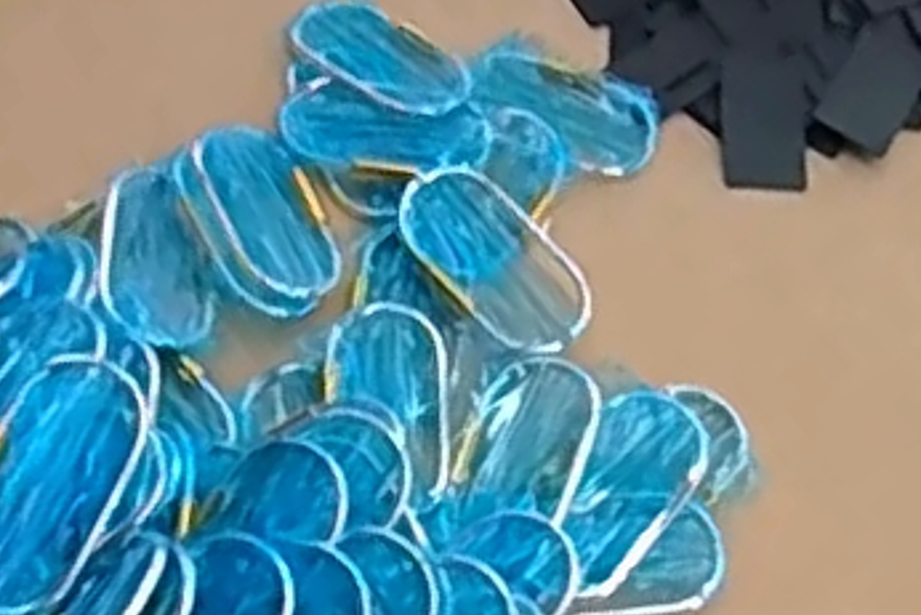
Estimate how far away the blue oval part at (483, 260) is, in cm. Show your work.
Edge pixels: (411, 177), (576, 341)
True size: about 6.1 cm
Size in the image = sqrt((576 - 411)^2 + (341 - 177)^2) = 233 px
Focal length: about 1510 px
Distance = focal length * true size / size in the image = 1510 * 6.1 / 233 = 39.5 cm
